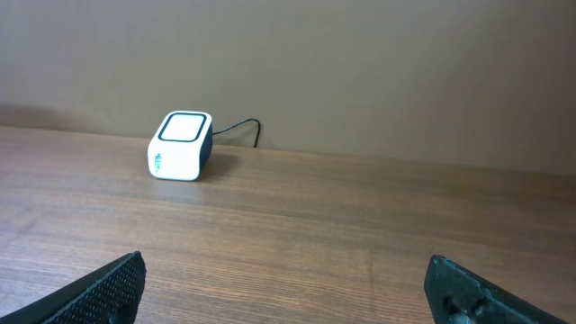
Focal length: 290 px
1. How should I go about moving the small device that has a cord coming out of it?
Grip it gently by its body and take care not to tug on its cord.
2. In three-dimensional space, how far apart are the table at (288, 292) and point (406, 13)? Use a full sentence.
A string stretched from the table at (288, 292) to point (406, 13) would measure 48.1 cm.
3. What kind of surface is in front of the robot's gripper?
It is a brown surface with a wood-grain look, set against a plain wall.
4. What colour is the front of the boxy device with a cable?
The front of the boxy device is white.
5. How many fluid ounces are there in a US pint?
16 fluid ounces
6. I want to know how far the scanner at (180, 143) is from the camera. Use a full sentence.
The scanner at (180, 143) has a depth from the camera of 48.8 cm.
7. dist the scanner at (180, 143) to point (253, 39)? Use a full sentence.
The distance separating the scanner at (180, 143) and point (253, 39) is roughly 23.9 cm.
